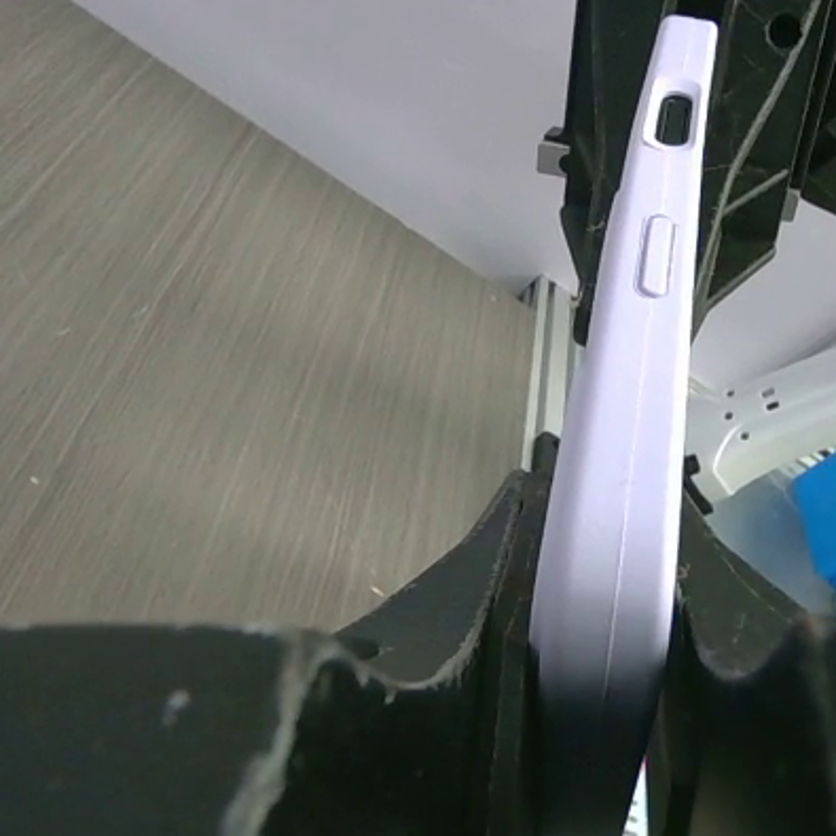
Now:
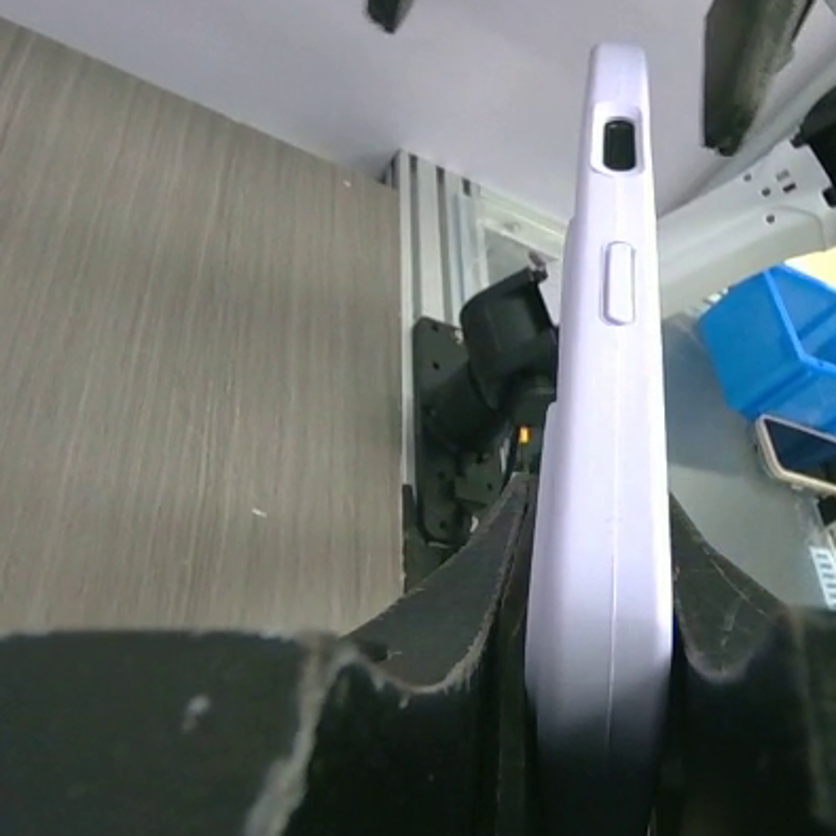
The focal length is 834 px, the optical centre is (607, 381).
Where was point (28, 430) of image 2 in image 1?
[194, 472]
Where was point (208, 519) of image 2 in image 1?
[332, 588]
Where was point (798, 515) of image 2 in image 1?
out of view
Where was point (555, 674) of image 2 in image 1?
moved
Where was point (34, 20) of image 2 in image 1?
[258, 119]
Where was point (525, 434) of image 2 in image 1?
hidden
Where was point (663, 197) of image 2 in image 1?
[778, 356]
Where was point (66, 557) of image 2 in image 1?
[205, 598]
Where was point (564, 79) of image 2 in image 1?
hidden
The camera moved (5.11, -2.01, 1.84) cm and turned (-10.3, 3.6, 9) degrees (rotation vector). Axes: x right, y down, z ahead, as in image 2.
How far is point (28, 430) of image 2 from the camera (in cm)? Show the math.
Match in image 1: (194, 472)
Lens distortion: too large to triangulate
Depth ~ 44.4 cm
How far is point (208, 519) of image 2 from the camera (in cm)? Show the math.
Match in image 1: (332, 588)
Lens distortion: small
Corrected for the turn = (332, 588) rotated by (10.3, -3.6, -9) degrees = (307, 481)
Parallax in x = 307 - 208 = 99 px
Pixels from centre = 307 - 607 = -300 px
Depth = (focal length * move right - pixels from centre * move ahead) / parallax = (834 * 5.11 - (-300) * 1.84) / 99 = (4261.74 - (-552)) / 99 = 4813.74 / 99 = 48.6 cm
